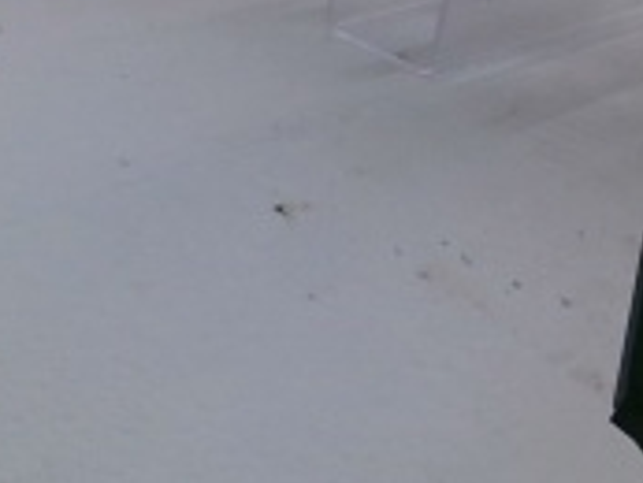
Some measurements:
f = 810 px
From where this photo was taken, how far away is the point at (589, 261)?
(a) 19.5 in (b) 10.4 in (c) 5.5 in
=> b
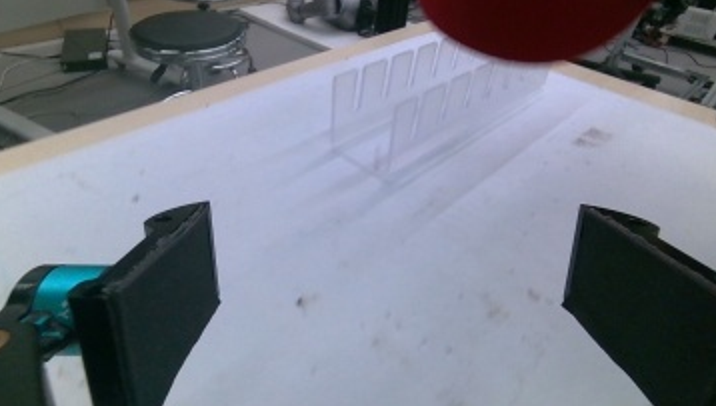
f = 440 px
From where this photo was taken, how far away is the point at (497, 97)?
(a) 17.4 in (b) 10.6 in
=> a
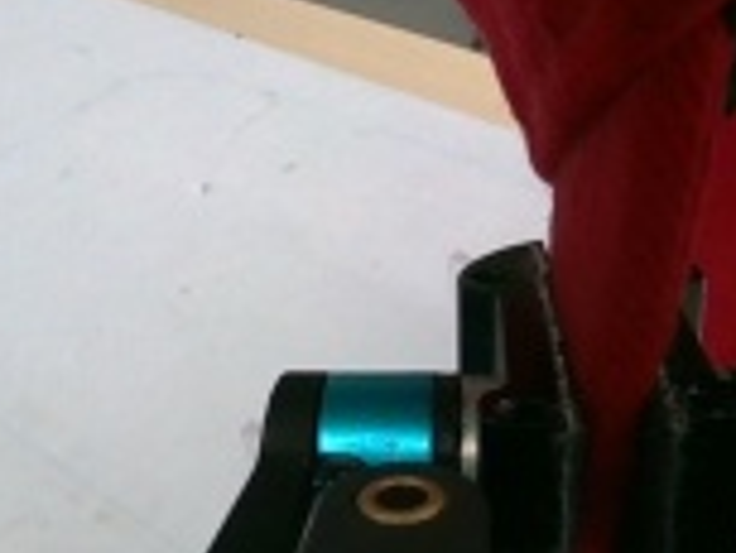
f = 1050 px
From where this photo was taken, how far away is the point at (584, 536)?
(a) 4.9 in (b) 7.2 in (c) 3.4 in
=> c
